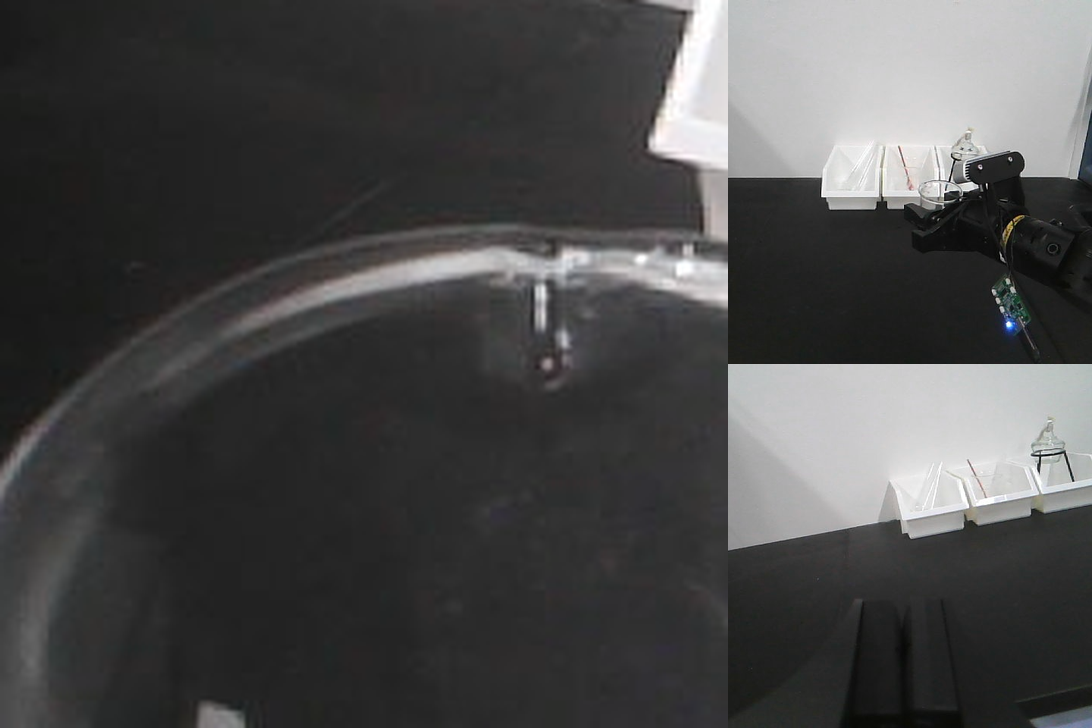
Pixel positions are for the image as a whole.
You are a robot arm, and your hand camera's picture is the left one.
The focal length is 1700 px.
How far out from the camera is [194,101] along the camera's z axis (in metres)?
0.864

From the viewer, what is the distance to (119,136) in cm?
84.1

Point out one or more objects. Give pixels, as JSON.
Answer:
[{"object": "beaker", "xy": [530, 670]}]

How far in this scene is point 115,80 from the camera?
2.928 feet

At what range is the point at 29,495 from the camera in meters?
0.101

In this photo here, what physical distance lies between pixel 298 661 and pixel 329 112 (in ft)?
2.406

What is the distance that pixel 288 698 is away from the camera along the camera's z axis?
11.9cm

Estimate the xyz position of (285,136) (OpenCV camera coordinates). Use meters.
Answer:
(-0.038, -0.110, 0.822)

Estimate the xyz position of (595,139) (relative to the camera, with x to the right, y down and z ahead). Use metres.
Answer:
(0.107, -0.104, 0.786)

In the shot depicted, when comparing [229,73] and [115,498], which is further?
[229,73]

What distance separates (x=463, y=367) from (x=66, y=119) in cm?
76.9

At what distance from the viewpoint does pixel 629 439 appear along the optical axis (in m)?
0.118

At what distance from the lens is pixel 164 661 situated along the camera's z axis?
11.0 centimetres

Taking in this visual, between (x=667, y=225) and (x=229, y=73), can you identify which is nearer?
(x=667, y=225)

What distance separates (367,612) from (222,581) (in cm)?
1.2

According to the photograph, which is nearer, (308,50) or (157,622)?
(157,622)

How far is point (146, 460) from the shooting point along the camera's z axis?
0.107 meters

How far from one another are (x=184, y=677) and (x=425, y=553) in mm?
19
